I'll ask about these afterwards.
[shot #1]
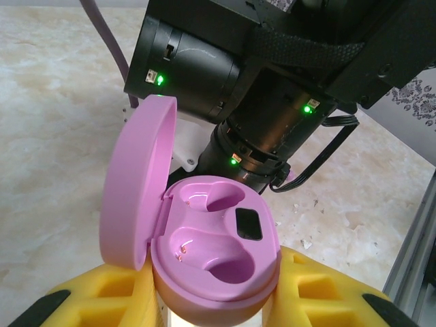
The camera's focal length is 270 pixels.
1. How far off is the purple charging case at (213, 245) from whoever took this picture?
The distance between the lens and the purple charging case at (213, 245) is 82 mm.
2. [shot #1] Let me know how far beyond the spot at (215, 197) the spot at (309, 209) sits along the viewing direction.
Behind the spot at (215, 197), at a greater camera distance, sits the spot at (309, 209), by 271 mm.
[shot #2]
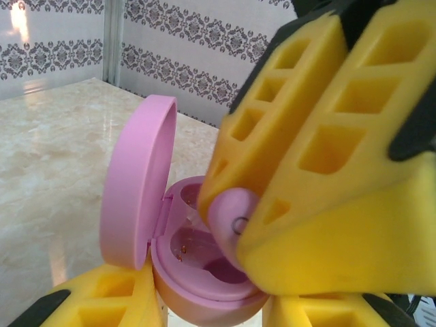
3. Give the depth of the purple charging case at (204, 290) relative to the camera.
Looking through the camera, the purple charging case at (204, 290) is about 66 mm away.
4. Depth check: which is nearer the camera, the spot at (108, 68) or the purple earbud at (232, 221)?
Out of the spot at (108, 68) and the purple earbud at (232, 221), closest to the camera is the purple earbud at (232, 221).
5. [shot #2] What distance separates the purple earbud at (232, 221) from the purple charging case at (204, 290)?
Taking depth into account, the purple earbud at (232, 221) and the purple charging case at (204, 290) are 19 mm apart.
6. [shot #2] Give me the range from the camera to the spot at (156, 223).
The range from the camera to the spot at (156, 223) is 84 mm.
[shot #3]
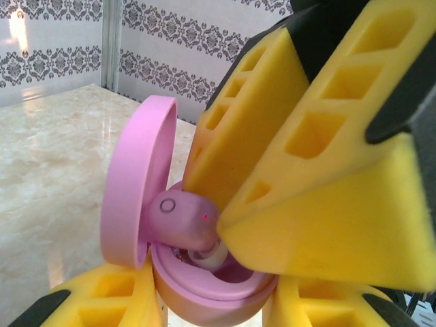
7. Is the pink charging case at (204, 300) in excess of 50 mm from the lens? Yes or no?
yes
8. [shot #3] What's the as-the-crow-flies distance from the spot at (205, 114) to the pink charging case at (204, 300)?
The estimated distance from the pink charging case at (204, 300) to the spot at (205, 114) is 63 mm.
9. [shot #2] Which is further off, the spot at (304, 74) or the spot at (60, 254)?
Of the spot at (304, 74) and the spot at (60, 254), the one sitting further away is the spot at (60, 254).
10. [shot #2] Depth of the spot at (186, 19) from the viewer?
The spot at (186, 19) is at a depth of 690 mm.
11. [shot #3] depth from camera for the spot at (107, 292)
The spot at (107, 292) has a depth from the camera of 72 mm.
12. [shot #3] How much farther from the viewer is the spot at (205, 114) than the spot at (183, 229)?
The spot at (205, 114) is farther from the camera than the spot at (183, 229) by 31 mm.
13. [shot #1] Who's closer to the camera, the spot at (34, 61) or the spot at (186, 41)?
Looking at the spot at (34, 61) and the spot at (186, 41), the camera sits closer to the spot at (186, 41).
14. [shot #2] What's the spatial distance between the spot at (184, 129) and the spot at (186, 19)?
In the real scene, the spot at (184, 129) and the spot at (186, 19) are separated by 292 mm, point to point.
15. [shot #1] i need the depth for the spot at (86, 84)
Relative to the camera, the spot at (86, 84) sits at a depth of 393 mm.
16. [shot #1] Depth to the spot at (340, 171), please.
From where the picture was taken, the spot at (340, 171) is about 465 mm away.
